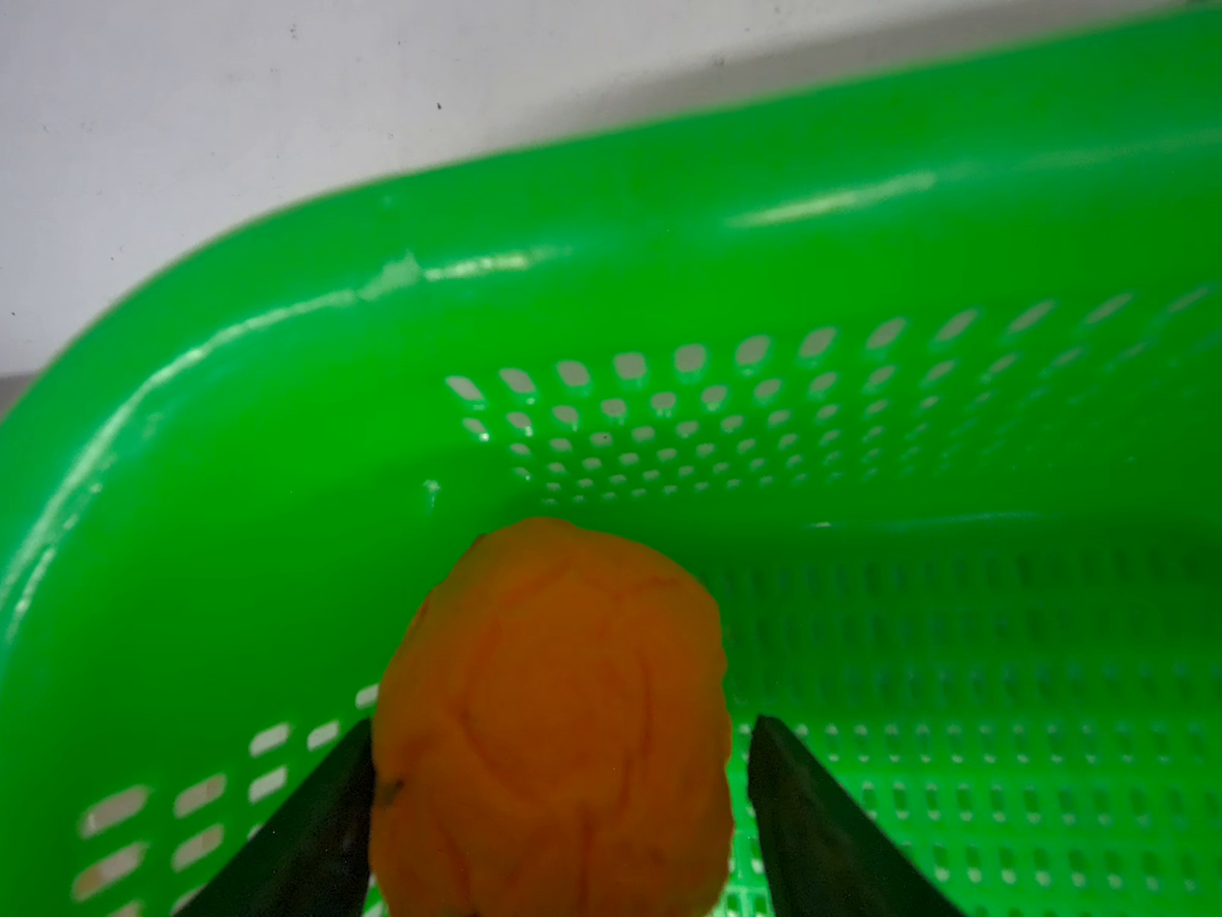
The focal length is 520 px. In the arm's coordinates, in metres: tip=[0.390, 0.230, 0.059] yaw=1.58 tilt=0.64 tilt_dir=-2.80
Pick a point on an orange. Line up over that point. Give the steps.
Orange: at (554, 700)
Going straight down, the gripper lands at: (564, 744)
Offset right in the picture ≈ 0.003 m
Offset up in the picture ≈ 0.012 m
Picture right, in the arm's axes = (cos(yaw), sin(yaw)) = (cos(1.58), sin(1.58)) = (-0.009, 1.000)
Picture up, in the arm's axes = (-sin(yaw), cos(yaw)) = (-1.000, -0.009)
Move = offset right * picture right + offset up * picture up = 0.003 * (-0.009, 1.000) + 0.012 * (-1.000, -0.009) = (-0.012, 0.003) m
Goal = tip + move = (0.390, 0.230) + (-0.012, 0.003) = (0.378, 0.233) m
Length of the move = sqrt((-0.012)^2 + 0.003^2) = 0.012 m
Lined up to begin with (within 0.02 m)? 0.012 < 0.02, so yes
